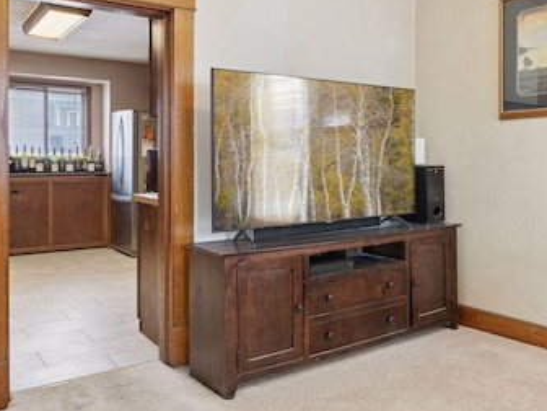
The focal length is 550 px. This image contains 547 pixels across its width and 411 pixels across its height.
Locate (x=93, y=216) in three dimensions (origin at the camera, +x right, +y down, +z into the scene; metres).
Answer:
(-2.38, 0.12, 7.79)

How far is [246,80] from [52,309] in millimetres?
2783

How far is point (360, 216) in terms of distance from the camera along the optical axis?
11.4 feet

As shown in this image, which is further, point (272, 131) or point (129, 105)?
point (129, 105)

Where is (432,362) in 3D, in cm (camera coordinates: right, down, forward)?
(93, 91, 315)

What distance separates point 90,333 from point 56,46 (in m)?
4.68

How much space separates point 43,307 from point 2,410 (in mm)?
2080

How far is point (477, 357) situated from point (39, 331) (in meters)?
2.95

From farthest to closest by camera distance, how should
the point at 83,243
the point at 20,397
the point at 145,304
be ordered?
1. the point at 83,243
2. the point at 145,304
3. the point at 20,397

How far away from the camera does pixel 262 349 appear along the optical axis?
9.58 ft

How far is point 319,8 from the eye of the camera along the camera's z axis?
369cm

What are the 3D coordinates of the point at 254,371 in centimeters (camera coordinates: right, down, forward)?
(-8, 84, 290)

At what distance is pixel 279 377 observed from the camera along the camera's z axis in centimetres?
305

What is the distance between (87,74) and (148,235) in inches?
204

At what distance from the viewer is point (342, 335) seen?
3.19 m

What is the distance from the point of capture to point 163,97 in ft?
10.7

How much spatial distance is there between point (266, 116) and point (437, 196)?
1443mm

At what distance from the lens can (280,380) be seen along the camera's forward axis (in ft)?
9.88

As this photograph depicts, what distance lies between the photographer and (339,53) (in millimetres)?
3801

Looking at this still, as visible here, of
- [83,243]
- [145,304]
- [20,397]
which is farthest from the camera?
[83,243]

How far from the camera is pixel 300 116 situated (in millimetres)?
3201

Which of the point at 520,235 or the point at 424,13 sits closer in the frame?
the point at 520,235

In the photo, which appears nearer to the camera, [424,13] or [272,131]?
[272,131]
